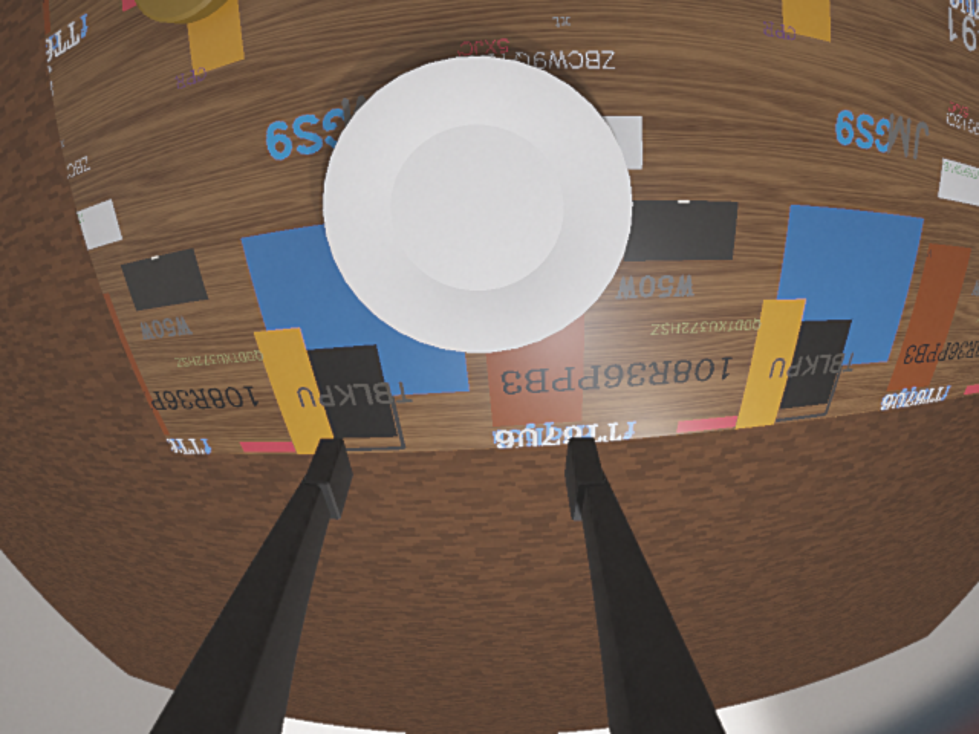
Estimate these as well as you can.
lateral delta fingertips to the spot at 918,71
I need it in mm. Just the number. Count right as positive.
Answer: 341
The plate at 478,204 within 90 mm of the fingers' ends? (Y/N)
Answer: N
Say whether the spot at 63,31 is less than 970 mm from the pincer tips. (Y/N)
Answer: Y
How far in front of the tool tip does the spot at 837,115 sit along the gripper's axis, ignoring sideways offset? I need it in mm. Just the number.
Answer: 226
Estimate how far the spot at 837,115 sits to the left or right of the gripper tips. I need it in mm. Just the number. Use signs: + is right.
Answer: 256
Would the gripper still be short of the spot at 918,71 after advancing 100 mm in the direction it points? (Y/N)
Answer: Y
